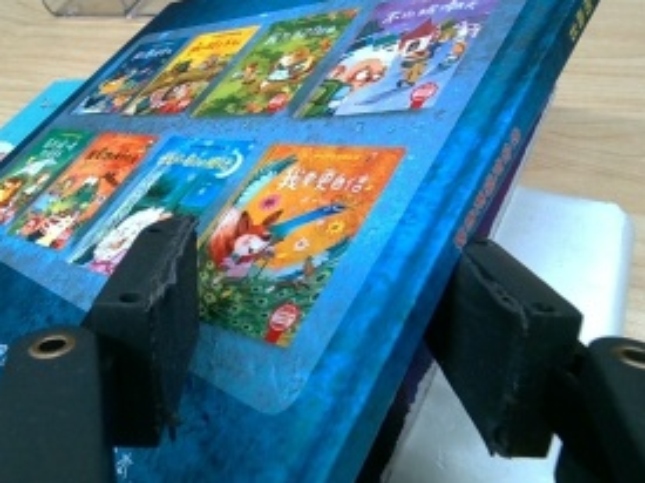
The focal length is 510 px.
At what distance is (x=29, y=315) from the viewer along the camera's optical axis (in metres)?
0.123

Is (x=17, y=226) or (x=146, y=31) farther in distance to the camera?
(x=146, y=31)

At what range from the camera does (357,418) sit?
7.0 centimetres

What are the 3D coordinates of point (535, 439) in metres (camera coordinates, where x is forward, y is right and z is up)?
(0.078, 0.031, -0.029)

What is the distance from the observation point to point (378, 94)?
4.78 inches

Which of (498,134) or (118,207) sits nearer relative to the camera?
(498,134)

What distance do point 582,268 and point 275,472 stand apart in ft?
0.383

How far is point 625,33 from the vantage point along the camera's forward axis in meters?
0.276

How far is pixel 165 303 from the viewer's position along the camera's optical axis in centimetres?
7.4

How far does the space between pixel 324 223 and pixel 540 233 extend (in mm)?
90

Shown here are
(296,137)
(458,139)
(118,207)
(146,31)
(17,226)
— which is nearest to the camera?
(458,139)

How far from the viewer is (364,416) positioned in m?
0.071

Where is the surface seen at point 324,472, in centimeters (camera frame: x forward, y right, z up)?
(6.6, 0.0, -3.0)

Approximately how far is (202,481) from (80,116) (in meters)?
0.190

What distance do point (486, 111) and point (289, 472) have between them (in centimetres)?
7.3

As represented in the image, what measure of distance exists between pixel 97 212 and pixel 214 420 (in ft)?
0.327

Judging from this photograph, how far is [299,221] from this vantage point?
0.327ft

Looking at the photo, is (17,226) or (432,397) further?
(17,226)

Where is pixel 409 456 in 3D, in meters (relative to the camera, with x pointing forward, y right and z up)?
(0.123, 0.020, -0.051)

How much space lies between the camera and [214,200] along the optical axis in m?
0.121

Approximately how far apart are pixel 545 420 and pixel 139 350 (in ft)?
0.194

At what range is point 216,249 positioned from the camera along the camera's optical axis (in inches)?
4.11

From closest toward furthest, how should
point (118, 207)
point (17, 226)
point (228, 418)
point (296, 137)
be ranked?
point (228, 418)
point (296, 137)
point (118, 207)
point (17, 226)
